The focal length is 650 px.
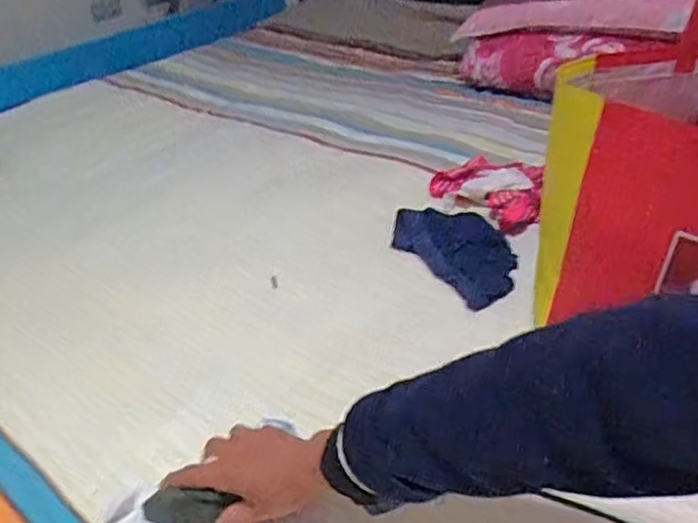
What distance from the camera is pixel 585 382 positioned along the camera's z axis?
0.331 metres

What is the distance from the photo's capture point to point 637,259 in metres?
0.587

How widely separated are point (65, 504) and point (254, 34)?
4.303ft

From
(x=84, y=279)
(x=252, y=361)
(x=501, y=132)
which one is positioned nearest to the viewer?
(x=252, y=361)

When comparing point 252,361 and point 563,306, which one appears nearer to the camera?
point 563,306

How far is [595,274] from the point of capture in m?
0.618

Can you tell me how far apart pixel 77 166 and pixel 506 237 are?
2.669 feet

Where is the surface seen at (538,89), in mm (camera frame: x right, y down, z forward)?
(356, -324, 1217)

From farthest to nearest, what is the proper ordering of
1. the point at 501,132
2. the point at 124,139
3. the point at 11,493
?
the point at 124,139, the point at 501,132, the point at 11,493

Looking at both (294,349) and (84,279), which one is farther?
(84,279)

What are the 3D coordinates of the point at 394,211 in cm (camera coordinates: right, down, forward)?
(6.5, -7.1, 92.3)

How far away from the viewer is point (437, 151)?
1.075 m

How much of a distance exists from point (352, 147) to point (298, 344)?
477mm

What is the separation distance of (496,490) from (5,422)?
507 mm

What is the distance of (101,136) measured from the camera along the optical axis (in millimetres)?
1229

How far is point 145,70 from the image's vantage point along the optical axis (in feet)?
4.871

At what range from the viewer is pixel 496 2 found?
124.8 cm

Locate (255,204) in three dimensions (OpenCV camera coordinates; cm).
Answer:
(-14.5, -8.8, 100.5)

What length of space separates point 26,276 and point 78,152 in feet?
1.350

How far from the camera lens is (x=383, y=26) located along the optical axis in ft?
4.856

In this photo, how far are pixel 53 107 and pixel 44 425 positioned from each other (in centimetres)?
75.7

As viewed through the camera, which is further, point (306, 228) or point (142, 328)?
point (306, 228)

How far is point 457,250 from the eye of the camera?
0.812 meters
